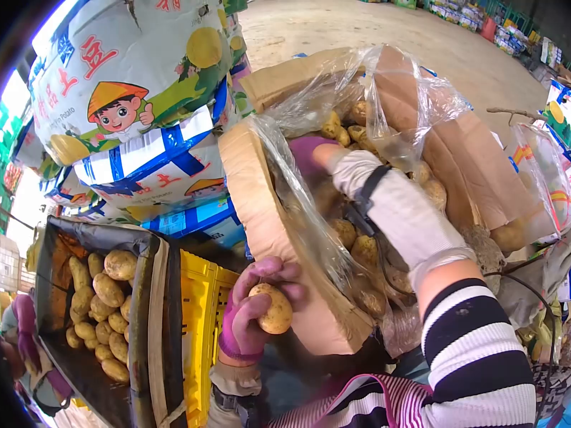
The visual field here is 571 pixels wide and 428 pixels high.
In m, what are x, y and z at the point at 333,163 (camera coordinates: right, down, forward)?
(0.076, -0.082, 0.339)

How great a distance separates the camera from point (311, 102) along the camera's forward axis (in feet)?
1.304

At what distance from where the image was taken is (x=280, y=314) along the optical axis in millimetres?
245

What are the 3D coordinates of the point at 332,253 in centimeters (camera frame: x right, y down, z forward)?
(7.9, 6.7, 36.3)

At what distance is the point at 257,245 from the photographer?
0.309 m

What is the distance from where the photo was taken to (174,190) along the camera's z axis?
18.11 inches

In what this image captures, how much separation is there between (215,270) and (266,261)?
0.238 m

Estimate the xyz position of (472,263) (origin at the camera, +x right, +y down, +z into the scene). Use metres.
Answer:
(0.207, 0.052, 0.174)

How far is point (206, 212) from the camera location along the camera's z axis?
61.7cm

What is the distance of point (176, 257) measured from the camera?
307mm

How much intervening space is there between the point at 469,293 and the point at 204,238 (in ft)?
2.233

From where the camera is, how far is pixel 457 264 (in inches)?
6.79

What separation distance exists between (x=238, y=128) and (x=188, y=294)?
318mm

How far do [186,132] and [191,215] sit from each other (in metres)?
0.329

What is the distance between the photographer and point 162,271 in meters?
0.277

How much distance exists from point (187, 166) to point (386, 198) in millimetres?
358

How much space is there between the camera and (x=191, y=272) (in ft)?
1.205

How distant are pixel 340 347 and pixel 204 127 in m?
0.413
